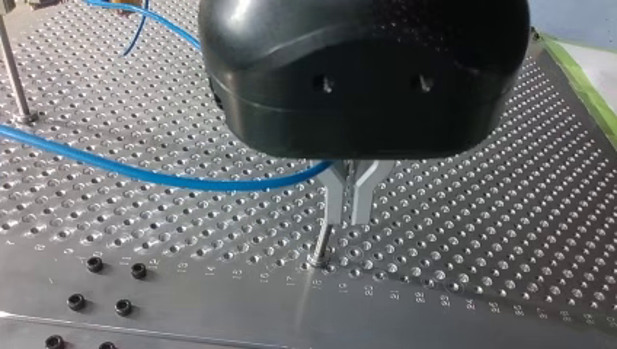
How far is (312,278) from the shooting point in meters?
0.335

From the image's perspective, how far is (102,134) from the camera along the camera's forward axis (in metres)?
0.418

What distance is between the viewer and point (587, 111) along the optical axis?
0.639 meters

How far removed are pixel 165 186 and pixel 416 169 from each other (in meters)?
0.251

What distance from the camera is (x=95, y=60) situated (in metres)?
0.513

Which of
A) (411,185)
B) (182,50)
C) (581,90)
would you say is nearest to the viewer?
(411,185)

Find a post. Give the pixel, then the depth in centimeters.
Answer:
(322, 243), 33.6 centimeters

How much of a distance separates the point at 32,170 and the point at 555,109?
63.4 cm

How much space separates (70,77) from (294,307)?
0.359 meters

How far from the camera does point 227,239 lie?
350 mm

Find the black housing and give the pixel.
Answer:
(364, 71)

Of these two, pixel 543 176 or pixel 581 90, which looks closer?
pixel 543 176

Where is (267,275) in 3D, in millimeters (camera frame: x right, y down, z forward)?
(-34, 68, 330)

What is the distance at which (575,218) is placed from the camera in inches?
17.57

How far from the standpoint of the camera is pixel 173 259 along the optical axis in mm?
327

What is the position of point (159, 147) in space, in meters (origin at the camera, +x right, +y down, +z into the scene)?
(-0.144, -0.035, 0.417)

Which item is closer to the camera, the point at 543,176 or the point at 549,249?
the point at 549,249

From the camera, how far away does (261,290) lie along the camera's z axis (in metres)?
0.320

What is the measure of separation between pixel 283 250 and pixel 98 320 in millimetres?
136
